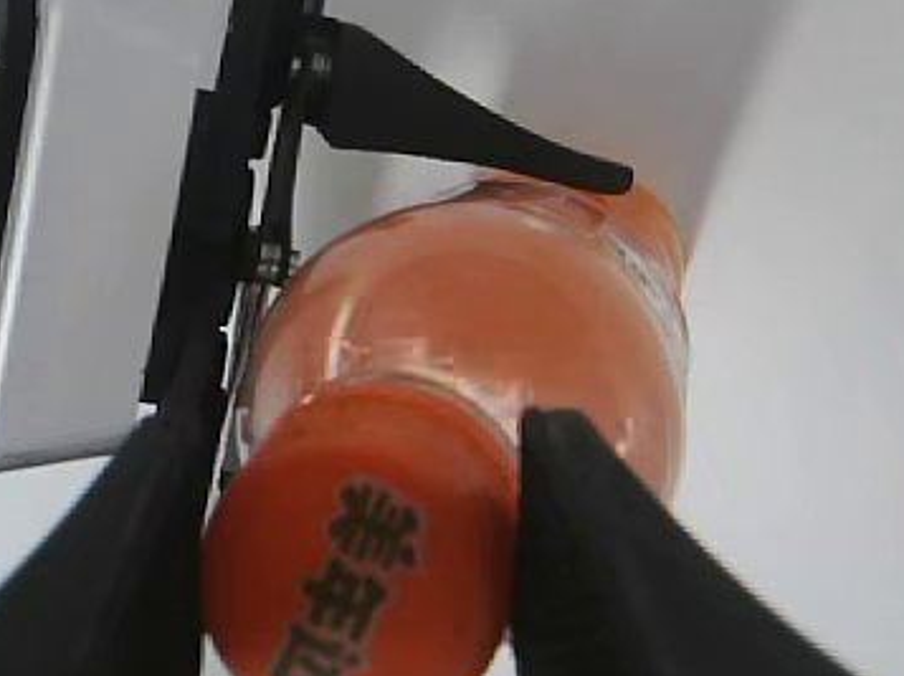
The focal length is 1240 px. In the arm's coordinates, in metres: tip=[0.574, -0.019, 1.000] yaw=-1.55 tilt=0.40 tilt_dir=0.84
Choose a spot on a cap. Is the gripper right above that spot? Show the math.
Cap: pixel (360, 563)
Where the gripper would land: (365, 510)
Error right in the picture ≈ 0.002 m
Error up in the picture ≈ -0.001 m
Picture right, in the arm's axes = (cos(yaw), sin(yaw)) = (cos(-1.55), sin(-1.55)) = (0.021, -1.000)
Picture up, in the arm's axes = (-sin(yaw), cos(yaw)) = (1.000, 0.021)
Move = error right · picture right + error up · picture up = 0.002 · (0.021, -1.000) + (-0.001) · (1.000, 0.021) = (-0.001, -0.002) m
Goal = tip + move = (0.574, -0.019) + (-0.001, -0.002) = (0.573, -0.021) m
Length of the move = √((-0.001)² + (-0.002)²) = 0.002 m
Lined up (within 0.02 m)? 0.002 < 0.02, so yes
